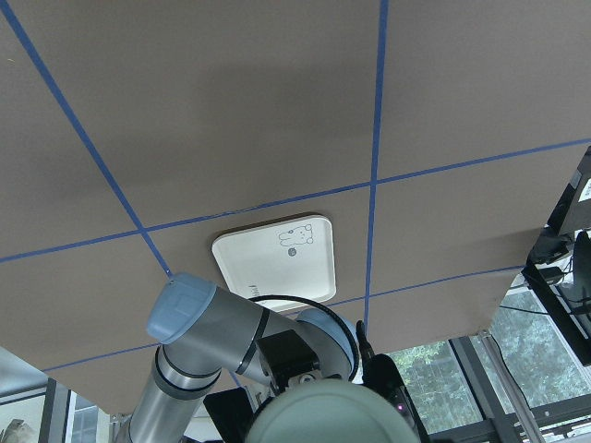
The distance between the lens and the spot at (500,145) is 0.715 m.
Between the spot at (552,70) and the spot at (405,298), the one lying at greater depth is the spot at (405,298).
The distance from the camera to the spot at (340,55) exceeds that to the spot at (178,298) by 0.086 m.
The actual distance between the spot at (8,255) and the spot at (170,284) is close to 0.411 m.
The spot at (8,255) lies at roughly 0.702 m from the camera.
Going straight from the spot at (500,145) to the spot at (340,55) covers 0.345 m.
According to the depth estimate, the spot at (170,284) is 0.465 m from the camera.
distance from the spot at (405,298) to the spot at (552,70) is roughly 0.627 m
